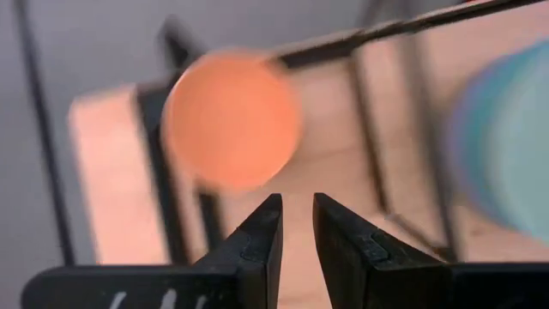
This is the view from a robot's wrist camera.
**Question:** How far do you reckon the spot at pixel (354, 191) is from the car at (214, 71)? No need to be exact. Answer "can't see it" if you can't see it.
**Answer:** can't see it

**Question:** Say the depth of the orange bowl. No need to be exact. Answer "can't see it" if you can't see it.
**Answer:** 31 centimetres

